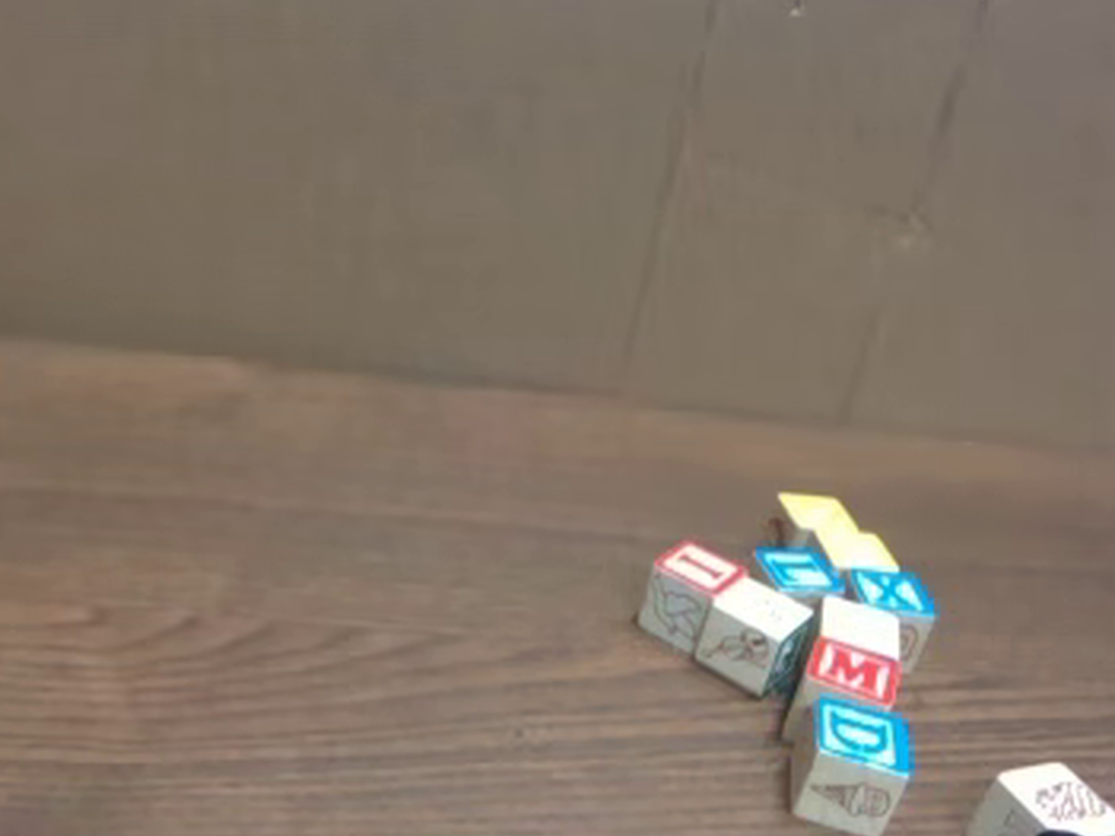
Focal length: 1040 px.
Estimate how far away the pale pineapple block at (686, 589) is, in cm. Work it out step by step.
Actual span ≈ 4.1 cm
Edges: (658, 638), (710, 551)
Span in pixels = √((710 - 658)² + (638 - 551)²) = 101 px
Distance from the camera = focal length × actual span / span in pixels = 1040 × 4.1 / 101 = 42.2 cm
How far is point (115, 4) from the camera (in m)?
0.52
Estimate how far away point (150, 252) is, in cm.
58.9
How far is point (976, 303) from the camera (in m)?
0.62
